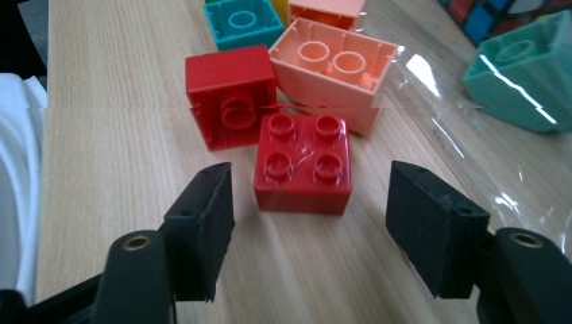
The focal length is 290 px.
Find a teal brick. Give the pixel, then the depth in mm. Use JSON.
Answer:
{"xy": [243, 22], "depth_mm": 138}

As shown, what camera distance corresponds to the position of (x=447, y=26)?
0.161 metres

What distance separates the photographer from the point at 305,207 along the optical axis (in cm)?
10.3

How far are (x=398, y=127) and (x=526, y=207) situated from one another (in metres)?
0.054

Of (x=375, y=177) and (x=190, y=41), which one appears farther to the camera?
(x=190, y=41)

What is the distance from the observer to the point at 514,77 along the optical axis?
0.114 m

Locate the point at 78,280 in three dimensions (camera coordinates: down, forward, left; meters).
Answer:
(0.040, 0.099, 0.070)

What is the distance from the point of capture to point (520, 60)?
0.114 m

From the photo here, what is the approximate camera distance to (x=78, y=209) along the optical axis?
0.368ft

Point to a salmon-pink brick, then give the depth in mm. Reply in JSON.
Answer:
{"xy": [333, 60], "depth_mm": 116}

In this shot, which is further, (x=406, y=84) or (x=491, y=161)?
(x=406, y=84)

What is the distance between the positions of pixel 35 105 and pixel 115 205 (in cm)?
16.1

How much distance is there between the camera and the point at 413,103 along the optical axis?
0.133 meters

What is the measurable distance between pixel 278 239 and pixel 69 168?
0.094 meters

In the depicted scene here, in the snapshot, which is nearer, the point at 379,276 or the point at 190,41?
the point at 379,276

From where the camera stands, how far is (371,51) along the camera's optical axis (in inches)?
4.69

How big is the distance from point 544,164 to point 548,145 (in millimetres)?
10

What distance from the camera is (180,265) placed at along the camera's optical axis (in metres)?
0.066

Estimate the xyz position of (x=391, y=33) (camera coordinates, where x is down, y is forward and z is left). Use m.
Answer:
(-0.070, 0.159, -0.058)

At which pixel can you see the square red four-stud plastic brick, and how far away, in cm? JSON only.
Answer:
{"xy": [304, 164], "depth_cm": 9.7}
